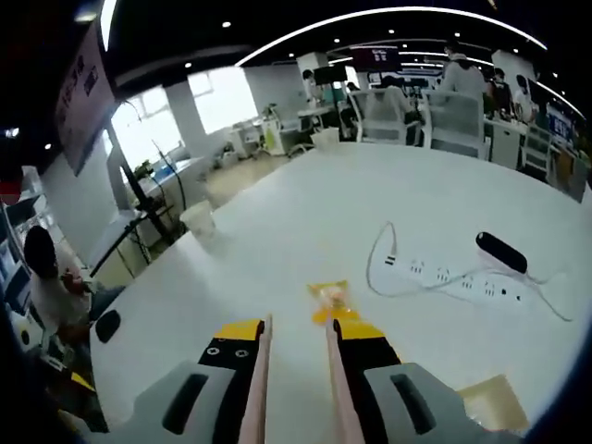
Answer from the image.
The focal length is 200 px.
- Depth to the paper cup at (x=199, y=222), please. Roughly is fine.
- Roughly 38 centimetres.
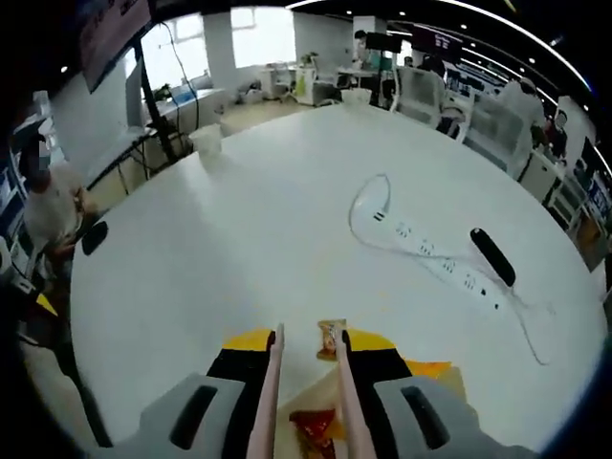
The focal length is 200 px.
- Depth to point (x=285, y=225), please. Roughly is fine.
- Roughly 29 centimetres.
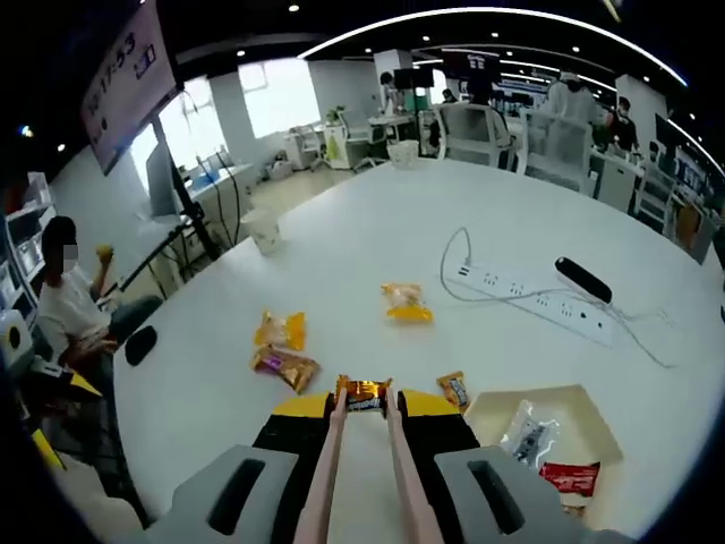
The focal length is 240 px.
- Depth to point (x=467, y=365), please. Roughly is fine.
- Roughly 23 centimetres.
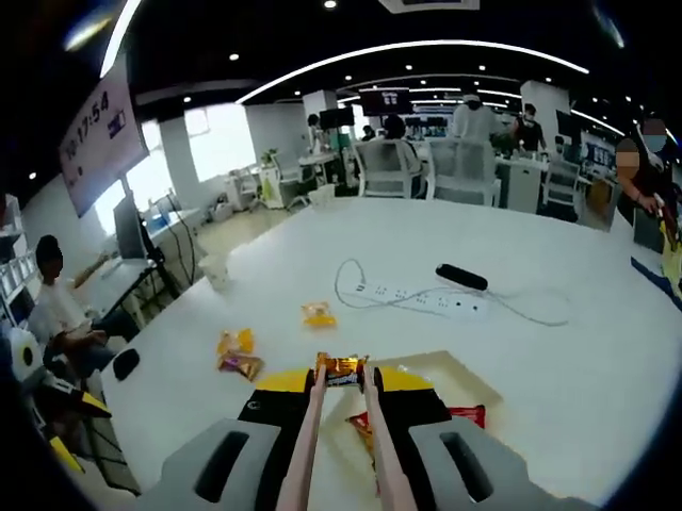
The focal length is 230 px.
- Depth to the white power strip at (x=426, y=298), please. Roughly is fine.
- Roughly 41 centimetres.
